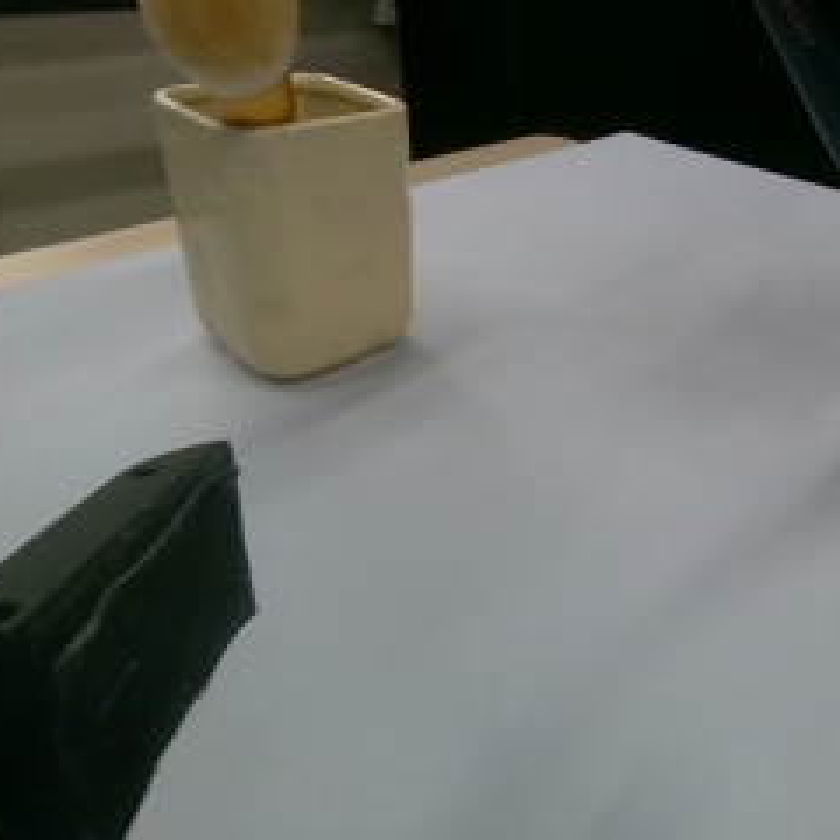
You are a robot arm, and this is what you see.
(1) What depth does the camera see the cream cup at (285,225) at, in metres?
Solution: 0.286 m
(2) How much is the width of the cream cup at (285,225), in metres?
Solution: 0.096 m
